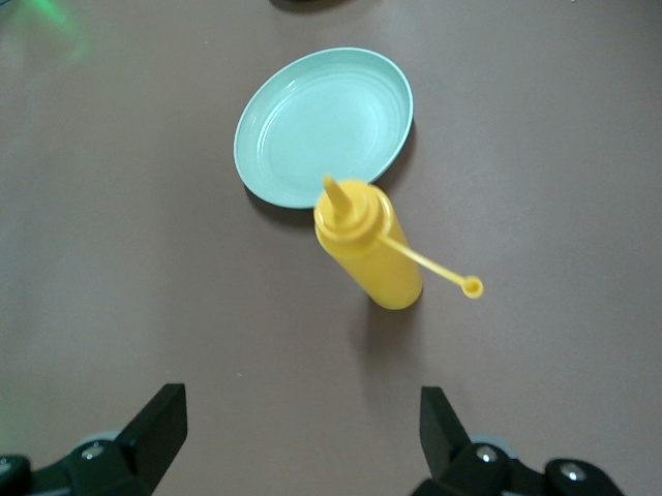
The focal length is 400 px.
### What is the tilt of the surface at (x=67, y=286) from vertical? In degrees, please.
90°

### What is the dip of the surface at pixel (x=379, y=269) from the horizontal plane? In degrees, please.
90°

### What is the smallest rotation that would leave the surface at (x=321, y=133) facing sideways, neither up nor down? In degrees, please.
89°

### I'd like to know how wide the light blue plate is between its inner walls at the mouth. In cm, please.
18.7 centimeters

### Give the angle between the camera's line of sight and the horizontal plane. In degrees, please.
61°

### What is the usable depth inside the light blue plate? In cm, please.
2.1 centimeters

